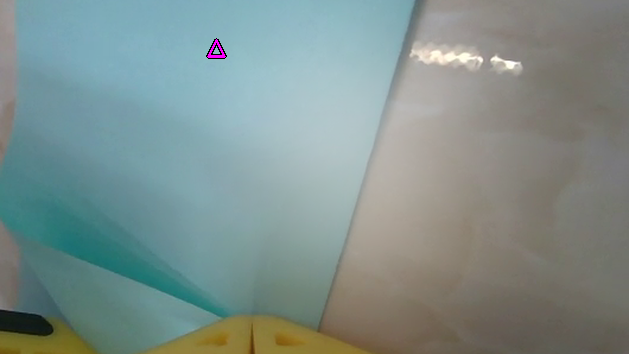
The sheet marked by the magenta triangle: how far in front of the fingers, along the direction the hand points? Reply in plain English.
Roughly 0.015 meters.
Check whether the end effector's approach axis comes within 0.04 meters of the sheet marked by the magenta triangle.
no
